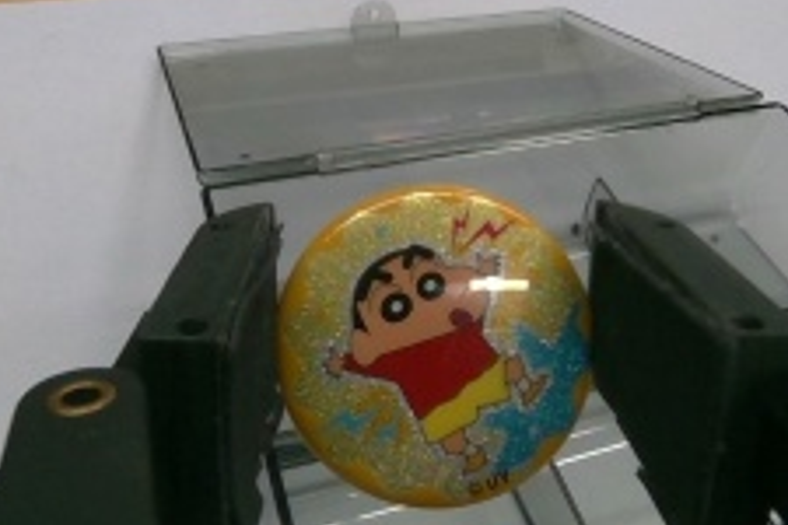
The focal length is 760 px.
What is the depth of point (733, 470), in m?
0.072
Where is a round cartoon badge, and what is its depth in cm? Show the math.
Pixel: (432, 302)
Edges: (434, 187), (434, 505)
Span in pixels = 505 - 187 = 318 px
Physical span ≈ 3.8 cm
Depth = focal length * physical span / span in pixels = 760 * 3.8 / 318 = 9.1 cm
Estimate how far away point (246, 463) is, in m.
0.078
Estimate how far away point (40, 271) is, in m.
0.227
